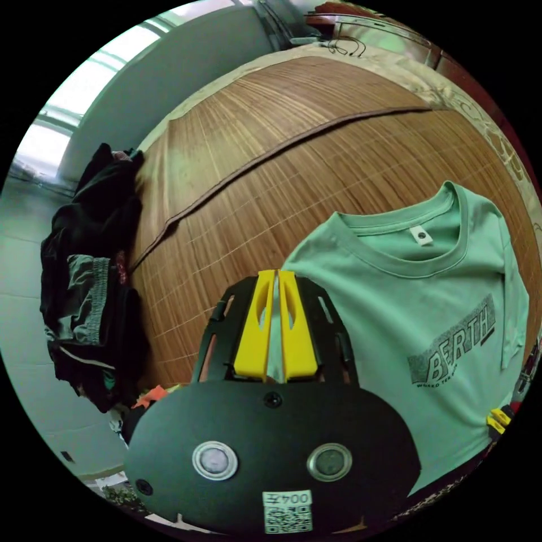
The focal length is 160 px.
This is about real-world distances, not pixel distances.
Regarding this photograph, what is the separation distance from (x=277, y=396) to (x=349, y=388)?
28 mm

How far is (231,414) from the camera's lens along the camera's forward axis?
4.0 centimetres

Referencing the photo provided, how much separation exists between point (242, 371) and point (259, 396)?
0.63 inches

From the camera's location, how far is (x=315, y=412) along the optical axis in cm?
4.1

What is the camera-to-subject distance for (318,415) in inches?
1.58

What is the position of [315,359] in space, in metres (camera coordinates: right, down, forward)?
(0.019, 0.038, 0.065)

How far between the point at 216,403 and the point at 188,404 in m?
0.011

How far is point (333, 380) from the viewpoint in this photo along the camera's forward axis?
0.183 feet

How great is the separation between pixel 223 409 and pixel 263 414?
1.4cm

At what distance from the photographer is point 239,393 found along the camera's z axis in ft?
0.154

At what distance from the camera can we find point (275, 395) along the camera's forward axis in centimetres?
4.8

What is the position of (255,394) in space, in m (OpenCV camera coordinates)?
(-0.007, 0.042, 0.047)

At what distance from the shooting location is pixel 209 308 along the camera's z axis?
23.2cm

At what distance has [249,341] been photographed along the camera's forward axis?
72 mm

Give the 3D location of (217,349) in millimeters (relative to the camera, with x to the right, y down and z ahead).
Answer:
(-27, 34, 67)

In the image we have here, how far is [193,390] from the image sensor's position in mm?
46
